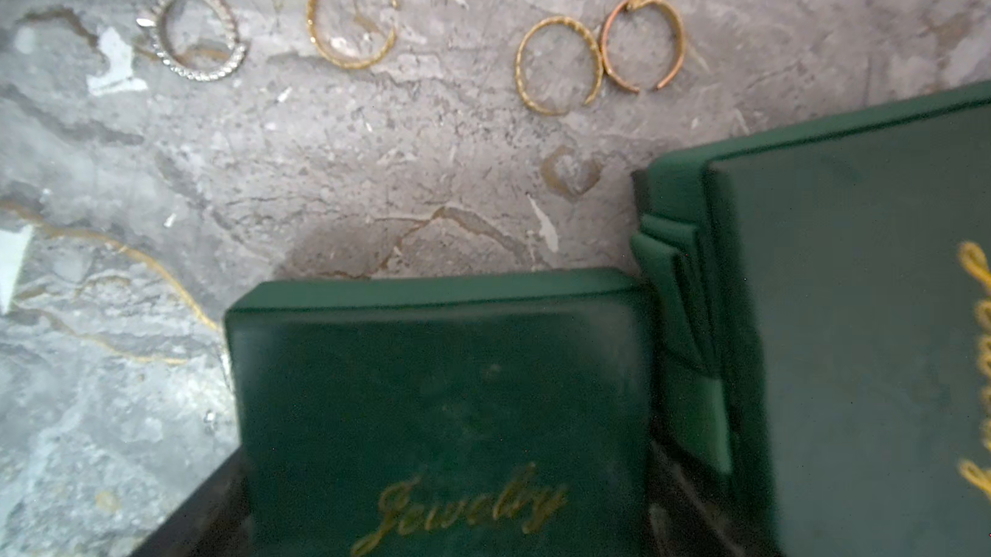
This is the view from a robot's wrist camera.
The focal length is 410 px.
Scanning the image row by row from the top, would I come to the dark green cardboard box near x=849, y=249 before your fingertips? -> Yes
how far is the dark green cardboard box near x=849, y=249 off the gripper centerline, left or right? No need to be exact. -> Right by 6cm
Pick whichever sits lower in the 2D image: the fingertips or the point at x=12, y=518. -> The point at x=12, y=518
